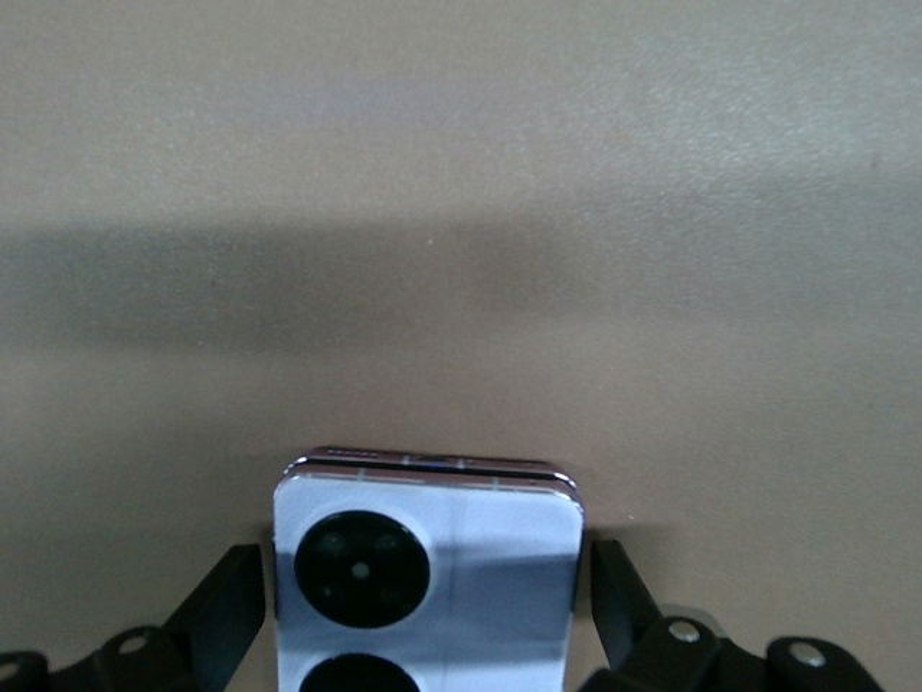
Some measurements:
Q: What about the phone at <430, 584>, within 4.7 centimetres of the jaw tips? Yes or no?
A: yes
